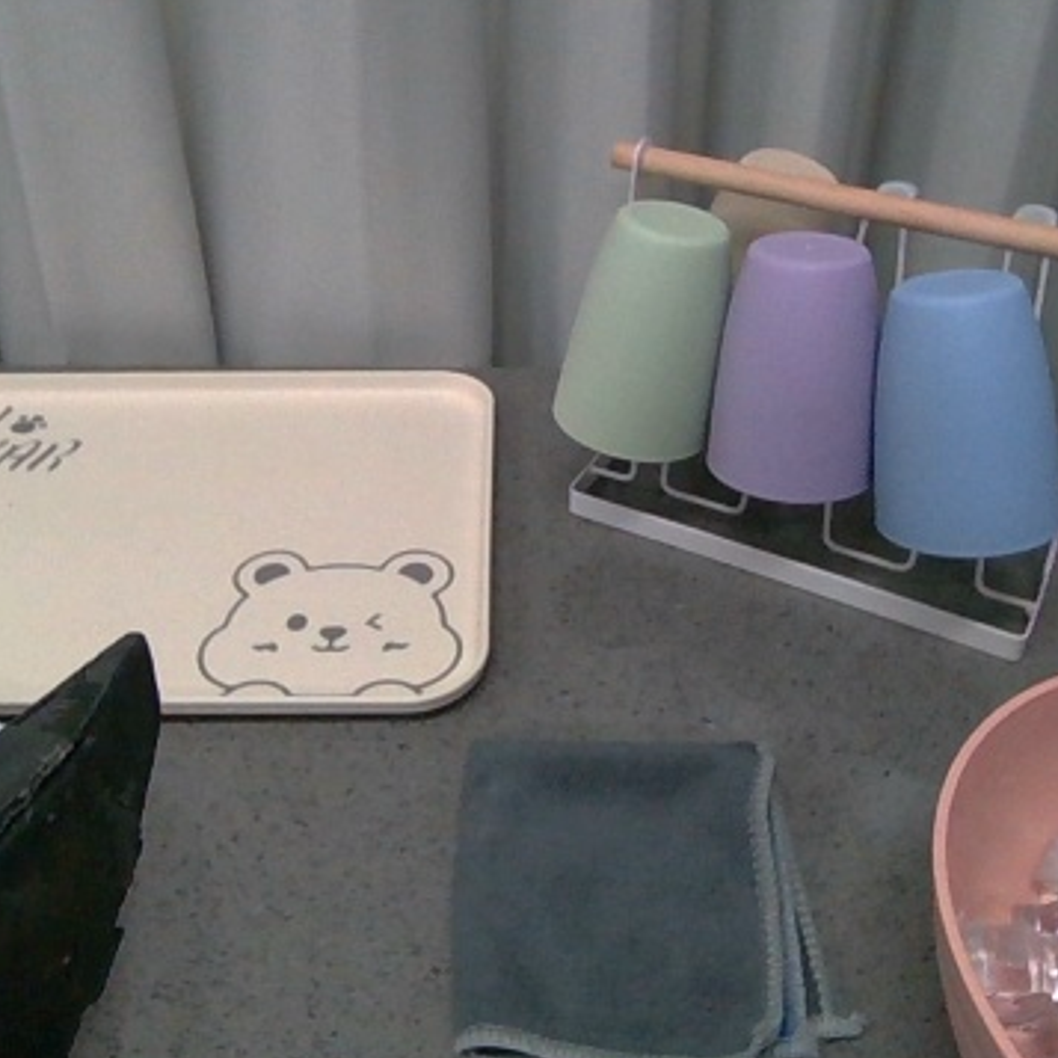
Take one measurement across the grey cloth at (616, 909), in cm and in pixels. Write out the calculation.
Actual span ≈ 12.0 cm
Endpoints: (454, 909), (807, 909)
Apparent span = 807 − 454 = 353 px
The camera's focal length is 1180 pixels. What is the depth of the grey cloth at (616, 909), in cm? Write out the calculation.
Depth = focal length × actual span ÷ apparent span = 1180 × 12.0 ÷ 353 = 40.1 cm
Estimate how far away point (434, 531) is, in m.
0.596
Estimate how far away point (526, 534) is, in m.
0.598
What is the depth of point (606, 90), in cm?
66.9
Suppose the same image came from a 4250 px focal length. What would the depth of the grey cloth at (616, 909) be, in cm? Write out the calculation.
Depth = focal length × actual span ÷ apparent span = 4250 × 12.0 ÷ 353 = 144.5 cm
